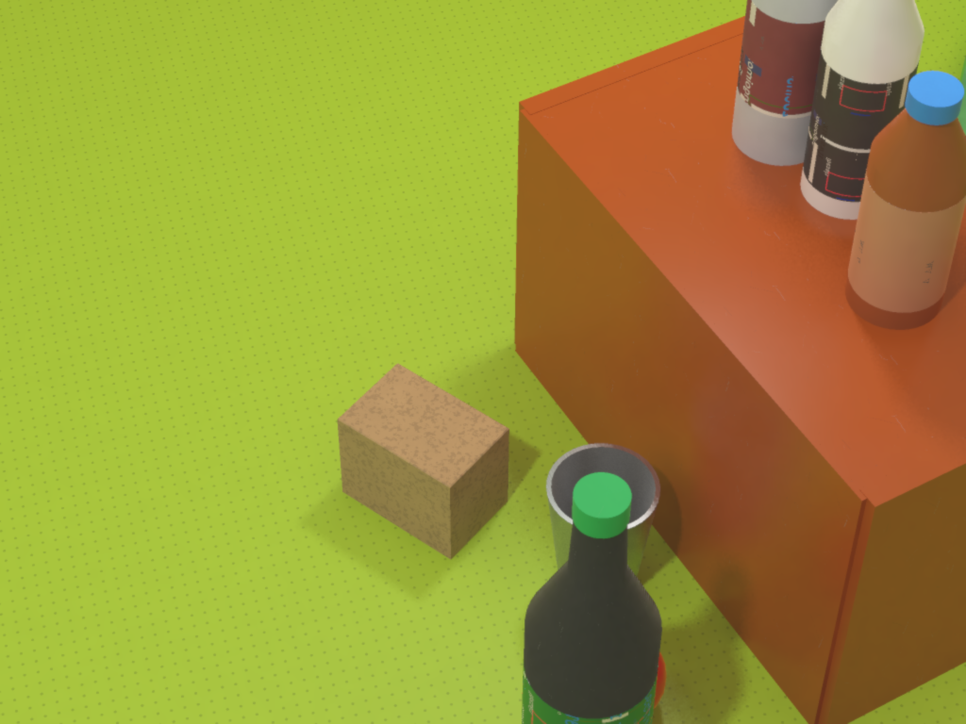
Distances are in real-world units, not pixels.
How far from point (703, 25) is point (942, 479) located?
717 millimetres

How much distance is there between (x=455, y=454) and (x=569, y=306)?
0.132m

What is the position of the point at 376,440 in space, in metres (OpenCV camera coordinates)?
(-0.070, 0.052, 1.418)

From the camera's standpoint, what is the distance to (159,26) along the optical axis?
1.824m

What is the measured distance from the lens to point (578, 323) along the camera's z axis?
1.452 metres

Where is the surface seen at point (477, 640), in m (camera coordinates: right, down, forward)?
(-0.003, 0.182, 1.407)

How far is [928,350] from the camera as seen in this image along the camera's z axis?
126.4 cm

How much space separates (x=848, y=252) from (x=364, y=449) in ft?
1.136

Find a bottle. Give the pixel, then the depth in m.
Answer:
(592, 622), 1.149 m

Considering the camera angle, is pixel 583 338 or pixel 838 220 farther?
pixel 583 338

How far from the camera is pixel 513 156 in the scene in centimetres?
171.8

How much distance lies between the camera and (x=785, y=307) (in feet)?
4.221

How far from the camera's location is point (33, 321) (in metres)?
1.596

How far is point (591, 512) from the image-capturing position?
109.7cm

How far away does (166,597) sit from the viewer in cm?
143.0

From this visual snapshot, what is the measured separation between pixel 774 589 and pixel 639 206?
0.252 metres

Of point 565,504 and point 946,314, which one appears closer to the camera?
point 946,314

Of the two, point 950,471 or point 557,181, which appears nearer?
point 950,471
